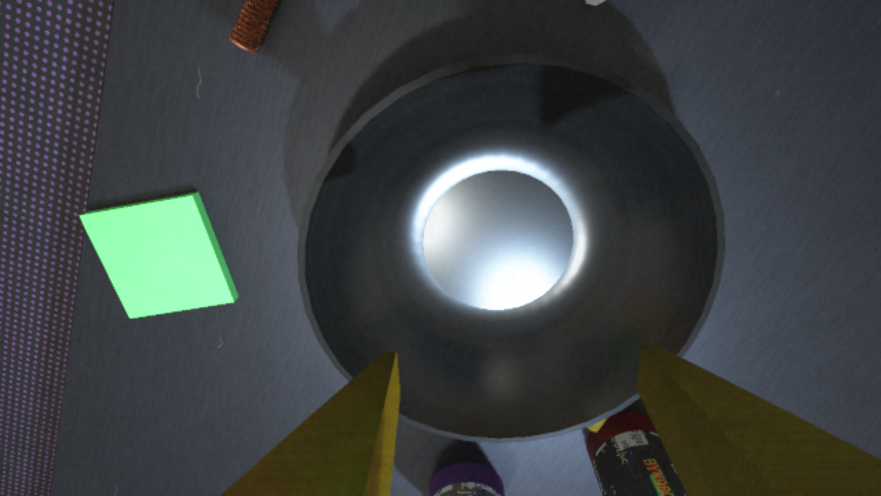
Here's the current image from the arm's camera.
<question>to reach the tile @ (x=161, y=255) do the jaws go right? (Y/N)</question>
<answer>N</answer>
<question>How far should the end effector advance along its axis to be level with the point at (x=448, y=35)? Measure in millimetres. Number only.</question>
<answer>104</answer>
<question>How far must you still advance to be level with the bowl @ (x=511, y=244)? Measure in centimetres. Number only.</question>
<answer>10.1</answer>
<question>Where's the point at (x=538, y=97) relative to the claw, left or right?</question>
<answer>right</answer>
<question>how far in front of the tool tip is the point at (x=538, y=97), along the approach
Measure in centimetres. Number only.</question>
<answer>7.9</answer>
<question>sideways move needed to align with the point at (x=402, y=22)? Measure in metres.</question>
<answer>0.040 to the left</answer>
